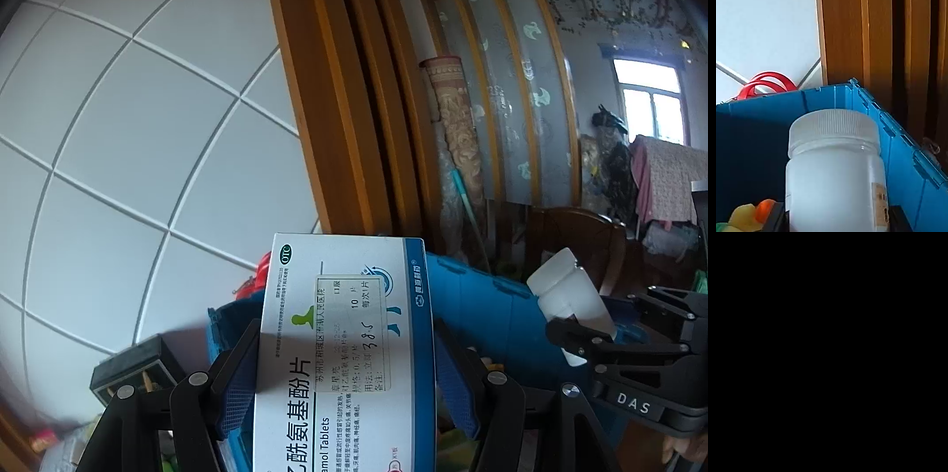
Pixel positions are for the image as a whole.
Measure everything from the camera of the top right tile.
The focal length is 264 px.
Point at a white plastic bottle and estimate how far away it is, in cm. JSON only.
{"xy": [837, 209], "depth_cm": 9.5}
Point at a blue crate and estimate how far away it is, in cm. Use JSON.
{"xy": [716, 162], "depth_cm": 58.0}
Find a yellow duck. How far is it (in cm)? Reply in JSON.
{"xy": [743, 216], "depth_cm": 31.9}
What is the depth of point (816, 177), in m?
0.10
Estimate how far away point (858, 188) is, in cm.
9.9
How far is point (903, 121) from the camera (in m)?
0.93
